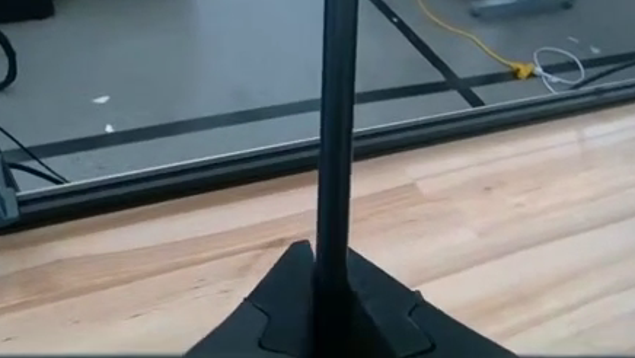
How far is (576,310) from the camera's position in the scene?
36.5 centimetres

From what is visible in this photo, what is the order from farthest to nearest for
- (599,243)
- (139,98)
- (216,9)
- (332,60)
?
(216,9)
(139,98)
(599,243)
(332,60)

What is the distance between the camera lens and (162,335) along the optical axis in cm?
30.0

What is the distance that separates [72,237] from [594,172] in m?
0.478

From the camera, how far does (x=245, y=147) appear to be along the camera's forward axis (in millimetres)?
1679

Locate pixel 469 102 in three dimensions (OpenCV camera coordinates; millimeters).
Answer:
(655, -332, 2111)

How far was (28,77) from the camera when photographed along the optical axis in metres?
1.756

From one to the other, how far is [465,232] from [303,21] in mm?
2170

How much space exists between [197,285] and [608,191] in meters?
0.389

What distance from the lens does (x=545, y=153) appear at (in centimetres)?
49.2

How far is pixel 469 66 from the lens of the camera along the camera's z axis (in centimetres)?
232.1

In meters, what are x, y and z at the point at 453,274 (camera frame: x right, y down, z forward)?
(0.104, 0.073, 0.370)

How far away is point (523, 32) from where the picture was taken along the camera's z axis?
2661 millimetres

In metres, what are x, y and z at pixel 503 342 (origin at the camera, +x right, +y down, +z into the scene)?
(0.128, 0.114, 0.336)

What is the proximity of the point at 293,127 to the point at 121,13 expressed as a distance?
109.0 cm

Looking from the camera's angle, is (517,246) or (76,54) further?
(76,54)

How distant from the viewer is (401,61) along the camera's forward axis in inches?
89.17

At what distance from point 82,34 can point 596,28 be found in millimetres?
2740

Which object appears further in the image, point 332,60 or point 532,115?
point 532,115

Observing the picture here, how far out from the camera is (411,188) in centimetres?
42.8

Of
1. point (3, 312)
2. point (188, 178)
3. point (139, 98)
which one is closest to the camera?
point (3, 312)

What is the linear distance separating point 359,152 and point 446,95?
1.800m

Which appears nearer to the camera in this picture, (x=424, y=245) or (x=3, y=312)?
(x=3, y=312)
